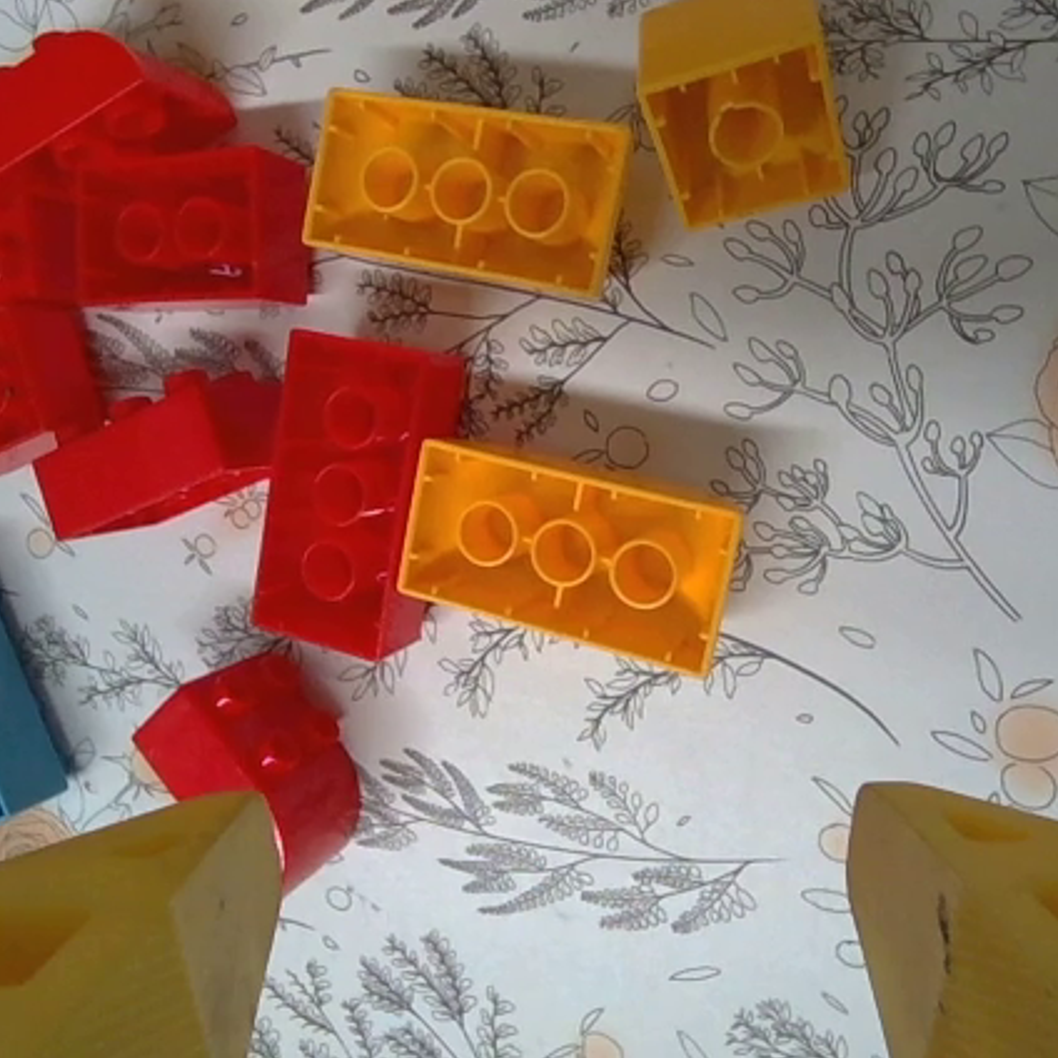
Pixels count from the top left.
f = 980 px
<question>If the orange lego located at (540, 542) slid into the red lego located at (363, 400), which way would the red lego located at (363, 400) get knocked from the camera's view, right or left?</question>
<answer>left</answer>
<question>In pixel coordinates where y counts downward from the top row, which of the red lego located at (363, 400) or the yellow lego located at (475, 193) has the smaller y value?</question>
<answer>the yellow lego</answer>
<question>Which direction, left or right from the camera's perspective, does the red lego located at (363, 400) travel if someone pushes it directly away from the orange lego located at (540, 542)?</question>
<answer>left</answer>
